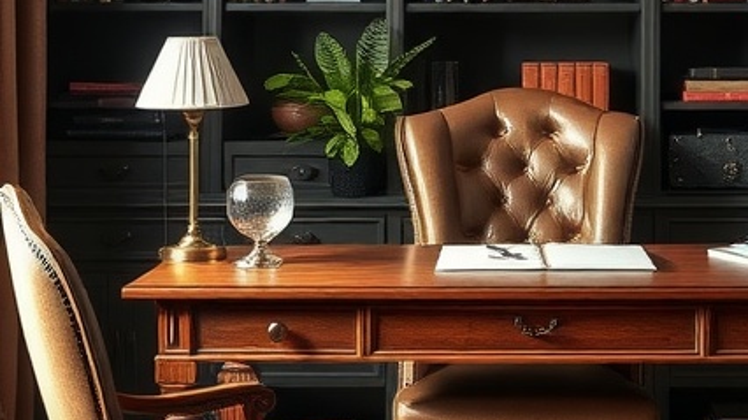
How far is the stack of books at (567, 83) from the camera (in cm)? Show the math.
Endpoints: (520, 85), (610, 85)
Real size ≈ 26.0 cm
Size in the image = 610 - 520 = 90 px
Focal length ≈ 1490 px
Depth = focal length × real size / size in the image = 1490 × 26.0 / 90 = 430.4 cm
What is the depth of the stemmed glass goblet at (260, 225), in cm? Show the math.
Endpoints: (260, 175), (260, 269)
Real size ≈ 20.0 cm
Size in the image = 269 - 175 = 94 px
Depth = focal length × real size / size in the image = 1490 × 20.0 / 94 = 317.0 cm
